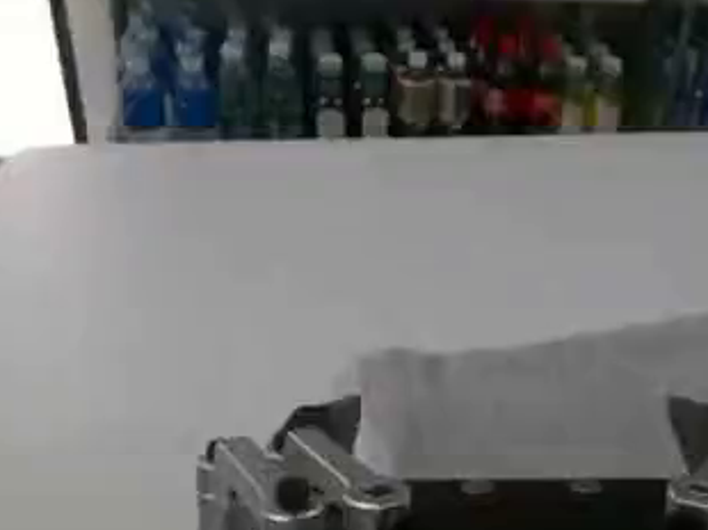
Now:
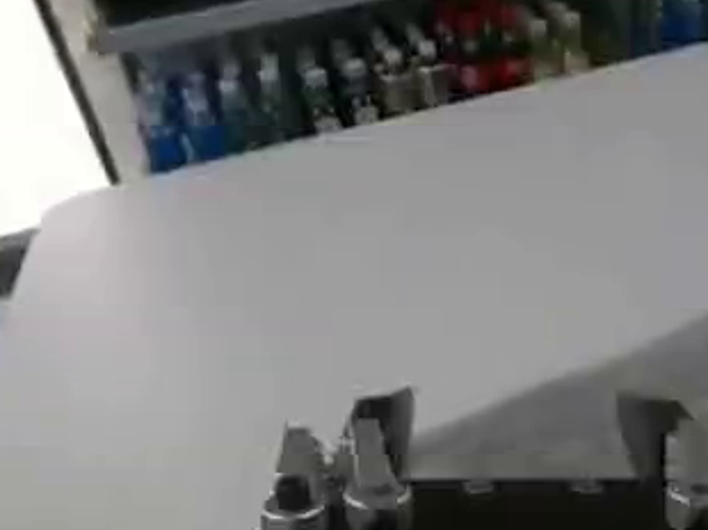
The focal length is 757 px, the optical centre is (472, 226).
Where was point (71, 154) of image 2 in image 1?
[30, 86]
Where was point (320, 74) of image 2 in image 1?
[336, 61]
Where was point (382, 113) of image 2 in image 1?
[393, 120]
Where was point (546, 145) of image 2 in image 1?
[674, 212]
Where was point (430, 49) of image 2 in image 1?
[459, 61]
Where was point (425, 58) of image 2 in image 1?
[452, 69]
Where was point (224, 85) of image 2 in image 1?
[228, 49]
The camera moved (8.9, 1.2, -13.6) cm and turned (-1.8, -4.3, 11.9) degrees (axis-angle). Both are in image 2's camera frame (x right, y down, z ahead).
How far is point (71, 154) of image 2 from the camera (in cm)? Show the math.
In image 1: (30, 86)
Lens distortion: small
Without the rotation = (30, 86) rotated by (1.8, 4.3, -11.9) degrees = (80, 153)
Shift in x = 80 − 71 = 9 px, too small to triangulate
Estimated depth ≈ 189.5 cm
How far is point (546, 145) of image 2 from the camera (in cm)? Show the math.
In image 1: (674, 212)
Lens distortion: small
Without the rotation = (674, 212) rotated by (1.8, 4.3, -11.9) degrees = (726, 139)
Shift in x = 726 − 546 = 180 px
Pixels from centre = 726 − 472 = 254 px
Depth = (focal length × move right − pixels from centre × move ahead) ÷ shift = (757 × 8.9 − 254 × (-13.6)) ÷ 180 = (6737.3 − (-3454.4)) ÷ 180 = 10191.7 ÷ 180 = 56.6 cm
